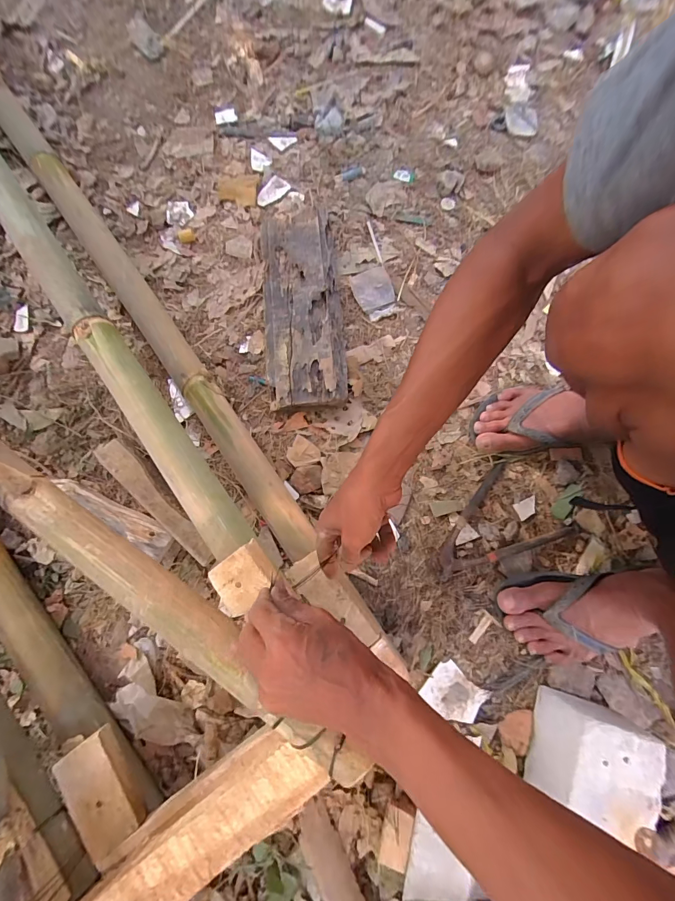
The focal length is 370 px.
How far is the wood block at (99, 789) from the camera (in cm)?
45.1
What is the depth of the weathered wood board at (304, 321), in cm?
65.8
